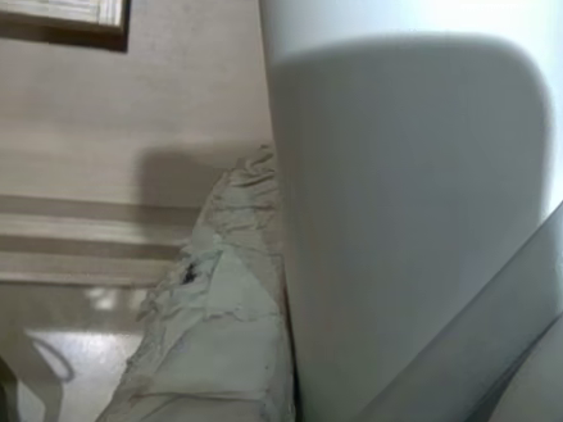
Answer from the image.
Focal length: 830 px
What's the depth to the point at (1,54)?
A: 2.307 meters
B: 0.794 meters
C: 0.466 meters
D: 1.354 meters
B
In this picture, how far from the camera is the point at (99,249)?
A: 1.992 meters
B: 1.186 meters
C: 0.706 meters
C
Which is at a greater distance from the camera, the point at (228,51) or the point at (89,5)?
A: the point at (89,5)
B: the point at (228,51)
B
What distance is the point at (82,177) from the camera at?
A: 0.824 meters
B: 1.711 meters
A
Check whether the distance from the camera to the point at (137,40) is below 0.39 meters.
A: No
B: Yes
A
